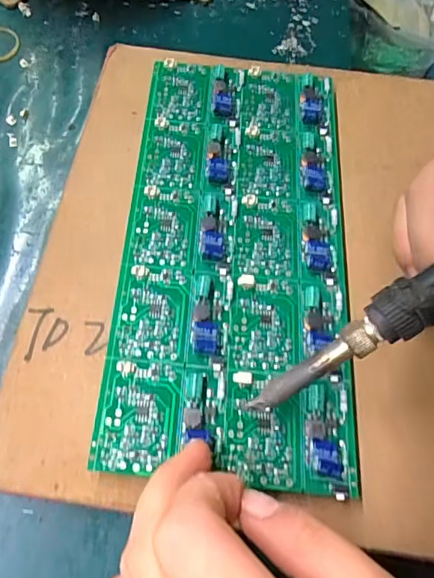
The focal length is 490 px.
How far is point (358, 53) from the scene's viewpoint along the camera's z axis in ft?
2.000

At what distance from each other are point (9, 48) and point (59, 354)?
0.737ft

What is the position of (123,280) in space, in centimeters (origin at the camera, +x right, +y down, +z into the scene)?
(-4.4, -0.4, 22.6)

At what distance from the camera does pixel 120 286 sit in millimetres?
225

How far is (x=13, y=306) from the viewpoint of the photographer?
0.802 feet

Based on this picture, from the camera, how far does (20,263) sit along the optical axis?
25.3 cm

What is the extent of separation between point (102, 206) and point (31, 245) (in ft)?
0.146

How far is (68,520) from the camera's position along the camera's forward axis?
212 mm

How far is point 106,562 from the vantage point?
0.681 feet

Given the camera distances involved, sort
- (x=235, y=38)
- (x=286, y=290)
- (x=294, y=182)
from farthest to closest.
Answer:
1. (x=235, y=38)
2. (x=294, y=182)
3. (x=286, y=290)

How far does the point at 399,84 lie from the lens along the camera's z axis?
300 millimetres

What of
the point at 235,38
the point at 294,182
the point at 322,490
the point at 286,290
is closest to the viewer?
the point at 322,490

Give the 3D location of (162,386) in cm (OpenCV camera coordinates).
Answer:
(-2.4, 4.1, 20.9)

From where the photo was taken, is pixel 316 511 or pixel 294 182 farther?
pixel 294 182

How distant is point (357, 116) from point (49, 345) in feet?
0.711

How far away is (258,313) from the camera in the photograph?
0.225 metres

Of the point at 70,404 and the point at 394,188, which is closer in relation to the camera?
the point at 70,404

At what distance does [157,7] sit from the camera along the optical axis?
0.341 meters

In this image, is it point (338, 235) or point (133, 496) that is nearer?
point (133, 496)

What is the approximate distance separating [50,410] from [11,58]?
0.782 ft

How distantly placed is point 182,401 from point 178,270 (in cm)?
6.0

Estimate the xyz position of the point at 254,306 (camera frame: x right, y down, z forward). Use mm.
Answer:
(17, 8, 226)

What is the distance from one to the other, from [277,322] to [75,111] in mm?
187
